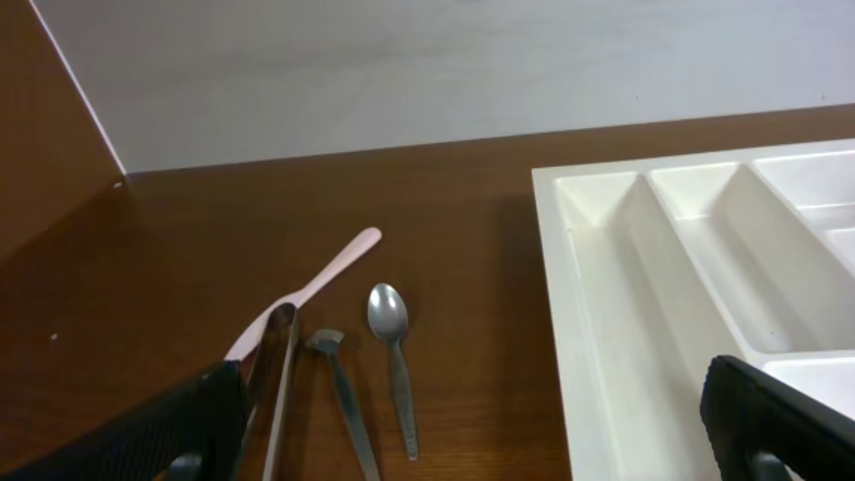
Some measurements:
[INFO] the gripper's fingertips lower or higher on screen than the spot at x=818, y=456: higher
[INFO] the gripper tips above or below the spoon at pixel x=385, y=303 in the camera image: below
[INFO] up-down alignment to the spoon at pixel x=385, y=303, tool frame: down 128 millimeters
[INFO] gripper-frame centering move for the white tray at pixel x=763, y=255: right 213 millimeters, then down 113 millimeters
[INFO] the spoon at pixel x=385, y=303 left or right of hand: left
